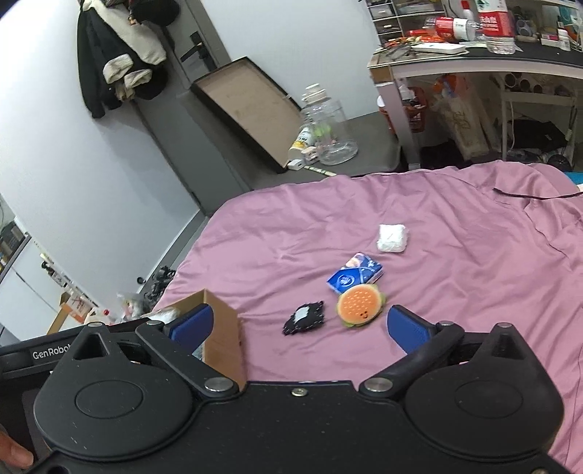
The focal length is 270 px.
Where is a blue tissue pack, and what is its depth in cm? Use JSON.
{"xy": [361, 269], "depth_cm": 39.0}
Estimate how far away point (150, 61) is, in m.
0.89
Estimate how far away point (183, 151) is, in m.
1.46
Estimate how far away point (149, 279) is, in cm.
141.7
